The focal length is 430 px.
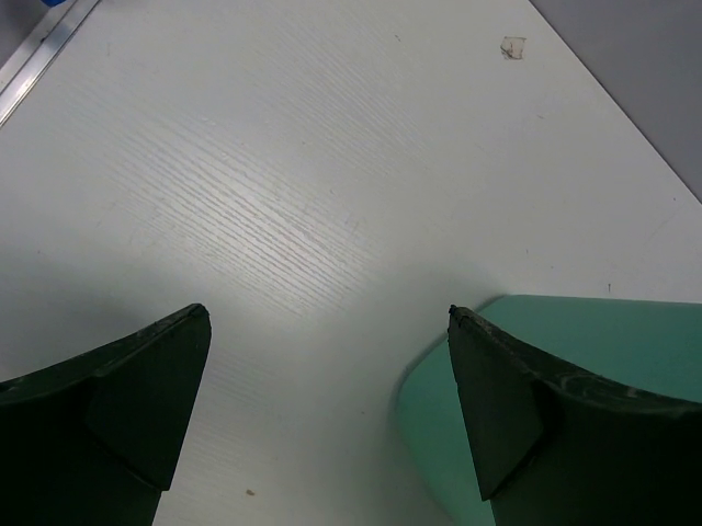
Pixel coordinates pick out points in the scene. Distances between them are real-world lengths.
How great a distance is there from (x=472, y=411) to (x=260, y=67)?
0.27m

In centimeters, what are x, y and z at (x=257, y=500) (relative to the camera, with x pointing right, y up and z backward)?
(-6.2, -17.0, -31.0)

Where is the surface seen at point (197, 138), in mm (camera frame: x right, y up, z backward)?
(-97, 86, -288)

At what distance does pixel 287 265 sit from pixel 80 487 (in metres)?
0.24

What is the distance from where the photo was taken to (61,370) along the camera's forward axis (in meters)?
0.09

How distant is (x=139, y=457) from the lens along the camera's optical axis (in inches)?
3.92

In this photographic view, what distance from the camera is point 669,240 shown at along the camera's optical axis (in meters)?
0.50

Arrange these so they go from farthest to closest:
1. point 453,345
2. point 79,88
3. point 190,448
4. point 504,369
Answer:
1. point 190,448
2. point 79,88
3. point 453,345
4. point 504,369

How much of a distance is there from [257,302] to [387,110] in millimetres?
183

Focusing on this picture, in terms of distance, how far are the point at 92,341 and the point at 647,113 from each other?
1.796ft

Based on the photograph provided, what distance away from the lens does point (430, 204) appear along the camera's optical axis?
1.189ft

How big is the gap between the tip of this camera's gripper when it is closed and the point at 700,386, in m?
0.18

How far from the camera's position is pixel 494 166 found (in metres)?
0.39

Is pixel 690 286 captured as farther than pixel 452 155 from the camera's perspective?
Yes

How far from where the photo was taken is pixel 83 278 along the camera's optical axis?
264mm

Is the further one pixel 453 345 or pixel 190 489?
pixel 190 489

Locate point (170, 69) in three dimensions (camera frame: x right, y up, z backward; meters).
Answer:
(-0.113, 0.130, -0.280)

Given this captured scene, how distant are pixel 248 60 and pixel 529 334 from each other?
274mm

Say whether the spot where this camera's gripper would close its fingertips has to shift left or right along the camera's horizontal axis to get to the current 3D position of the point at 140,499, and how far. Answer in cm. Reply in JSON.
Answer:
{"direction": "left", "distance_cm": 4.2}

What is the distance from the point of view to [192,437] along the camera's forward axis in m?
0.29

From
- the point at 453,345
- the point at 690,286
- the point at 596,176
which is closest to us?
the point at 453,345

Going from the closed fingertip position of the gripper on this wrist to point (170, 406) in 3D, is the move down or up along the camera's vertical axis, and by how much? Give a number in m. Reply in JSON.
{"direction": "down", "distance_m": 0.021}

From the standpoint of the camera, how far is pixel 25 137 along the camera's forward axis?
0.25 metres

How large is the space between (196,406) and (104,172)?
0.536 ft

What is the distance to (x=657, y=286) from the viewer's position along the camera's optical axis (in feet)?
1.61

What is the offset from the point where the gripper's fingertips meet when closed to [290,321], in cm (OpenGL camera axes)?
(-3.3, -2.3, -16.7)
